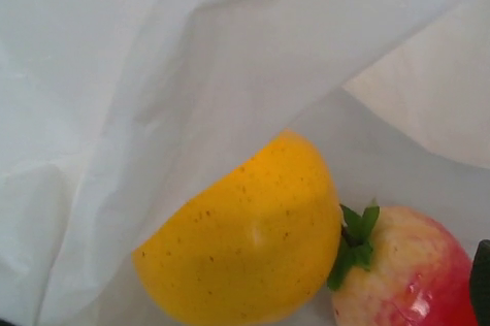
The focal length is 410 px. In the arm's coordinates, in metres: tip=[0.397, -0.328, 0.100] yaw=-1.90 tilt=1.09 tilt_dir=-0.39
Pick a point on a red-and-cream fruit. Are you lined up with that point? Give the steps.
Red-and-cream fruit: at (407, 294)
Spot straight below the gripper: (267, 306)
Error right in the picture ≈ 0.051 m
Error up in the picture ≈ 0.006 m
Picture right, in the arm's axes = (cos(yaw), sin(yaw)) = (cos(-1.90), sin(-1.90)) = (-0.323, -0.946)
Picture up, in the arm's axes = (-sin(yaw), cos(yaw)) = (0.946, -0.323)
Move = error right × picture right + error up × picture up = 0.051 × (-0.323, -0.946) + 0.006 × (0.946, -0.323) = (-0.011, -0.050) m
Target = tip + move = (0.397, -0.328) + (-0.011, -0.050) = (0.386, -0.378) m
Distance to move = √((-0.011)² + (-0.050)²) = 0.051 m
Lined up (within 0.02 m)? 0.051 ≥ 0.02, so no
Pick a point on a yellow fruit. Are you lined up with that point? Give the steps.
Yellow fruit: at (245, 237)
Spot straight below the gripper: (267, 306)
Error right in the picture ≈ -0.009 m
Error up in the picture ≈ 0.018 m
Picture right, in the arm's axes = (cos(yaw), sin(yaw)) = (cos(-1.90), sin(-1.90)) = (-0.323, -0.946)
Picture up, in the arm's axes = (-sin(yaw), cos(yaw)) = (0.946, -0.323)
Move = error right × picture right + error up × picture up = -0.009 × (-0.323, -0.946) + 0.018 × (0.946, -0.323) = (0.020, 0.003) m
Target = tip + move = (0.397, -0.328) + (0.020, 0.003) = (0.417, -0.325) m
Distance to move = √(0.020² + 0.003²) = 0.02022 m
Lined up (within 0.02 m)? 0.02022 ≥ 0.02, so no
